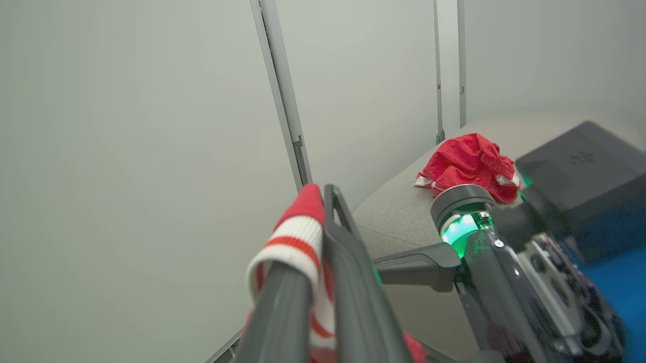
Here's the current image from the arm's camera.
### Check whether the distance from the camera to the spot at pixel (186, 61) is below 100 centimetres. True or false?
true

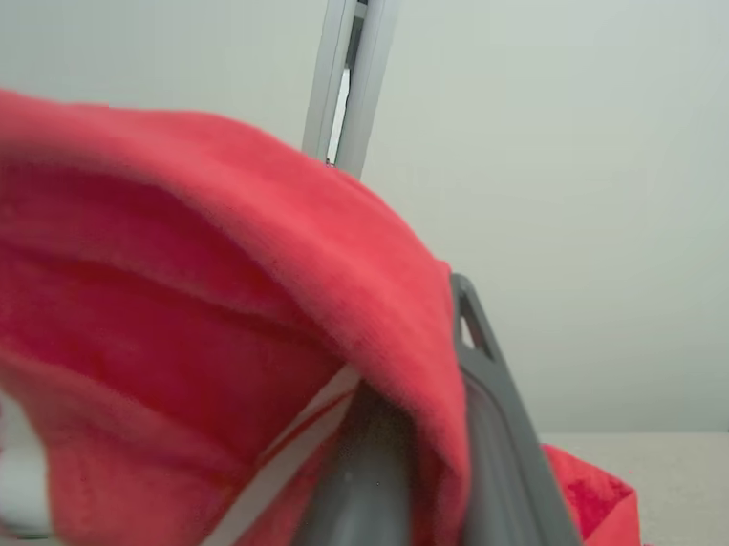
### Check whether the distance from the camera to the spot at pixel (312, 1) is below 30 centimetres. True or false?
false

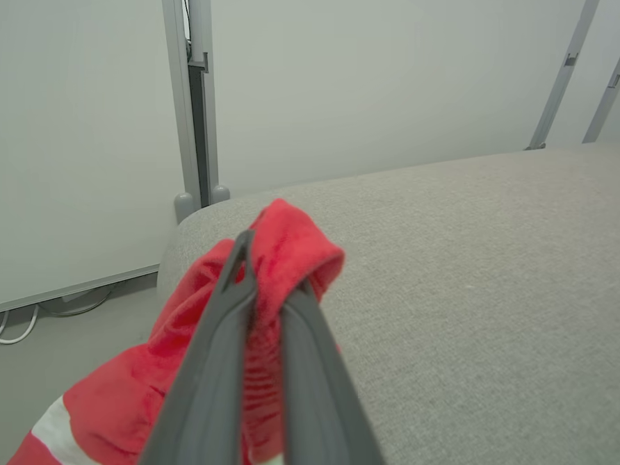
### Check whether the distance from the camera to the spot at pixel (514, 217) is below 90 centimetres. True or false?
true

